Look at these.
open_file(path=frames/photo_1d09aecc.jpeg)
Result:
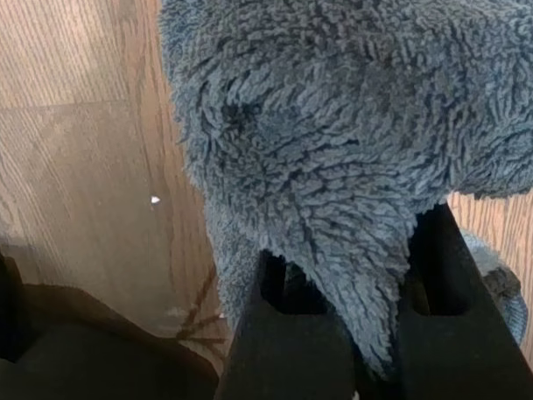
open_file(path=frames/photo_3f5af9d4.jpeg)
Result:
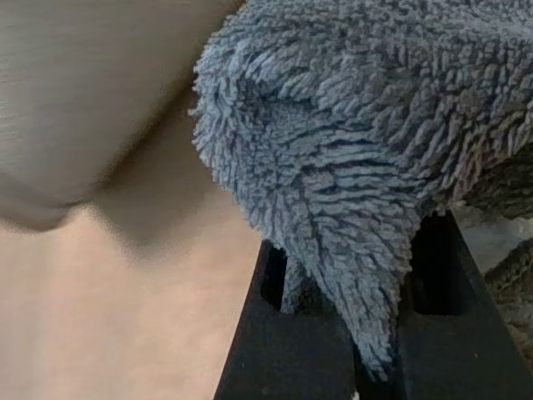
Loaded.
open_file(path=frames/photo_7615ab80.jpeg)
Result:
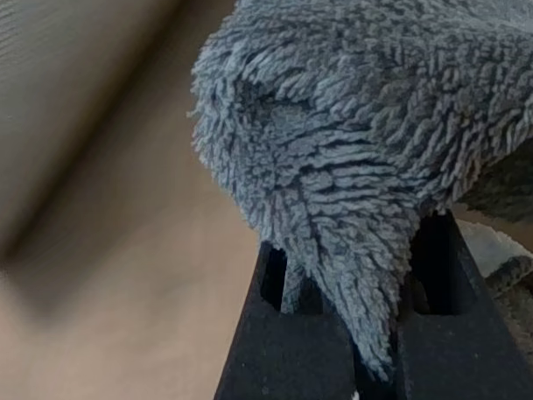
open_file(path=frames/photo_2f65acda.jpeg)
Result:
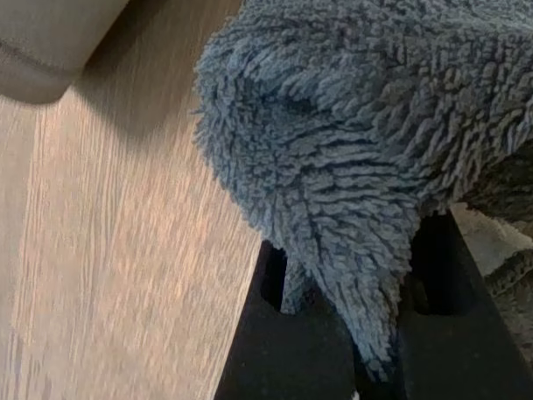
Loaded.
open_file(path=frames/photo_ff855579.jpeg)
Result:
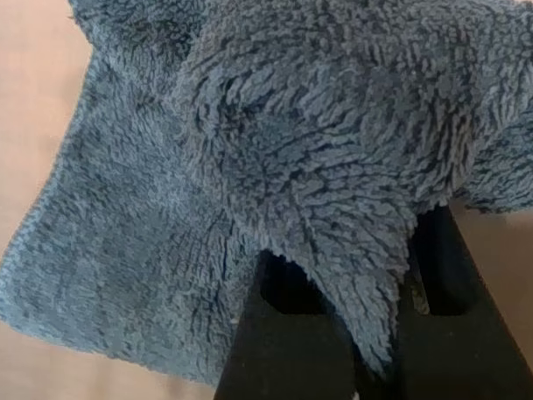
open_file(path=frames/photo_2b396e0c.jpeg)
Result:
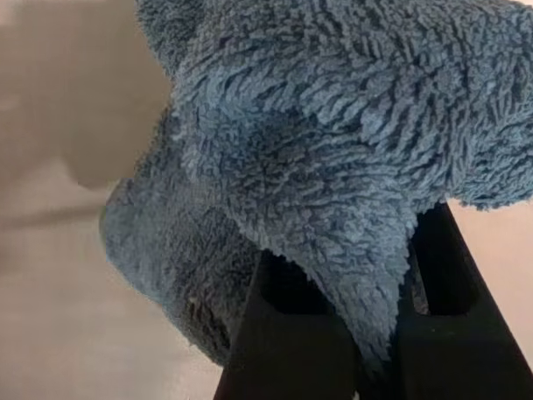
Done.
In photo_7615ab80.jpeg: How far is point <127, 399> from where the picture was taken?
42.0 cm.
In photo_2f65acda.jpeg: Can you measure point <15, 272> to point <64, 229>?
11.8 cm.
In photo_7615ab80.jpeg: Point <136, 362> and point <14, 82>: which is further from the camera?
Point <136, 362>.
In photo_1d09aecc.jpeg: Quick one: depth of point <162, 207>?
51.6 cm.
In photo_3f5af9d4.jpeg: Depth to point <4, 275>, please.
60.9 cm.
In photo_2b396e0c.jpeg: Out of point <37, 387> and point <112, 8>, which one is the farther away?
Point <37, 387>.
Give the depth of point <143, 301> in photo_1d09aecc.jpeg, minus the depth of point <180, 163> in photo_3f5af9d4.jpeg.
18.2 cm.
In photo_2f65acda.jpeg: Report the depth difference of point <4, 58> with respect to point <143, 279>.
-12.2 cm.
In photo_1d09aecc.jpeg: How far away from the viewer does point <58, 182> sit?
51.1 cm.
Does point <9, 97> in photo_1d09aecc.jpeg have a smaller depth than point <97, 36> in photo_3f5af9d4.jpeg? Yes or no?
No.
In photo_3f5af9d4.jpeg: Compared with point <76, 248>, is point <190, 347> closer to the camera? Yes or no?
Yes.
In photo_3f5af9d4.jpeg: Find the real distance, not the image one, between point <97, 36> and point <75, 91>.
3.2 cm.
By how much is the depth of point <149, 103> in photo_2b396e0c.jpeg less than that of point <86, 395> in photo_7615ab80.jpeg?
21.2 cm.
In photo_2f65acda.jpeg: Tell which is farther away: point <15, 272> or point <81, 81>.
Point <15, 272>.
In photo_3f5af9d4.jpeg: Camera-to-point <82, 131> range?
30.8 cm.
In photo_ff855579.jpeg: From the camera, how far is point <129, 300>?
14.8 cm.
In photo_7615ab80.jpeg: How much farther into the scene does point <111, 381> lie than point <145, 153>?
6.4 cm.
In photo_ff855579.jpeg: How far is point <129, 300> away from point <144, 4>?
7.3 cm.
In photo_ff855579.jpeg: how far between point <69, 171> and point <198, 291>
4.5 cm.
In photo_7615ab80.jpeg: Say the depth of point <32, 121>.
30.2 cm.
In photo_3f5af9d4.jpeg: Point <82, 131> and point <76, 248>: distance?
21.5 cm.
